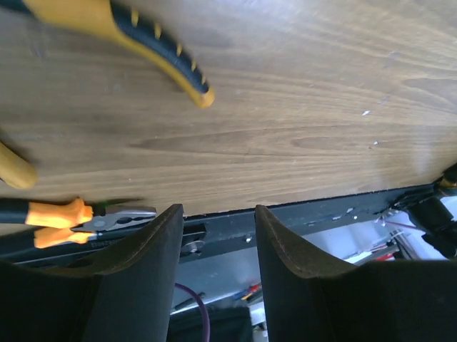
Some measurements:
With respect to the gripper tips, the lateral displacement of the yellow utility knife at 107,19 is 3.4 centimeters left.
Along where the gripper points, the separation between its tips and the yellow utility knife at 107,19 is 1.5 centimeters.
